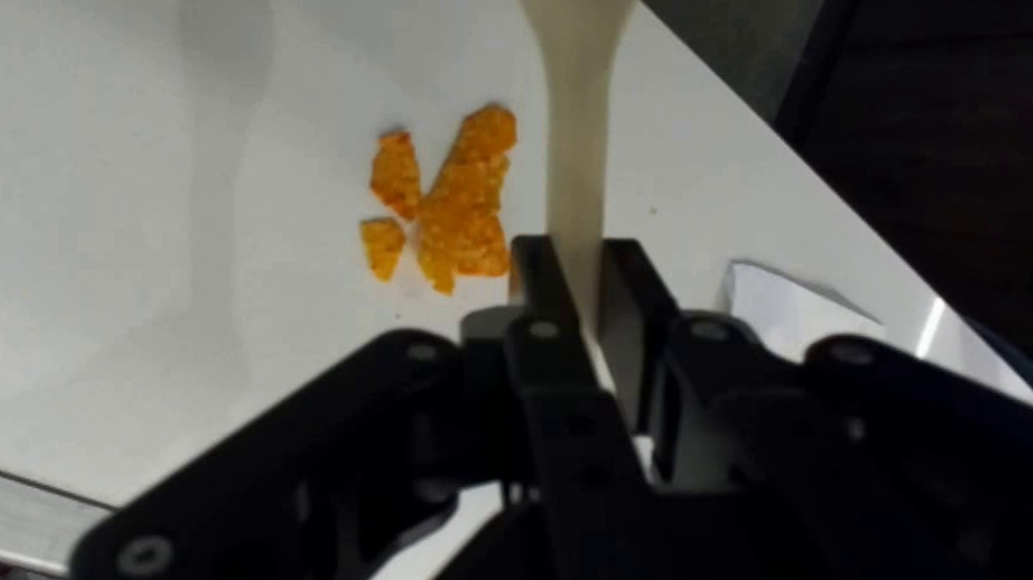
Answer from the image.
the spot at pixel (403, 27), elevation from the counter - 0 inches.
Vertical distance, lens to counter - 8 inches.
